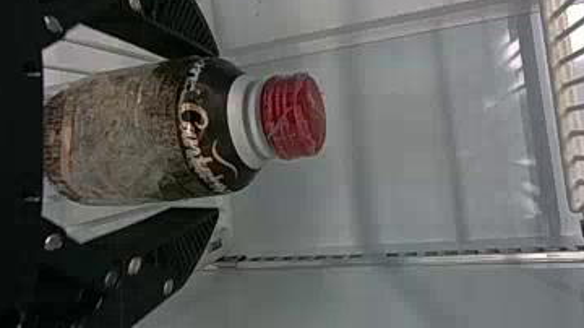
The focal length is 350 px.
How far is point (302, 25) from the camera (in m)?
0.311
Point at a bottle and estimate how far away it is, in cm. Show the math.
Pixel: (166, 130)
Edge pixels: (175, 61), (192, 196)
Apparent span = √((192 - 175)² + (196 - 61)²) = 136 px
Actual span ≈ 6.0 cm
Depth = focal length × actual span / apparent span = 350 × 6.0 / 136 = 15.4 cm
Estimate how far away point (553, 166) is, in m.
0.272
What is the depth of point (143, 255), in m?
0.117
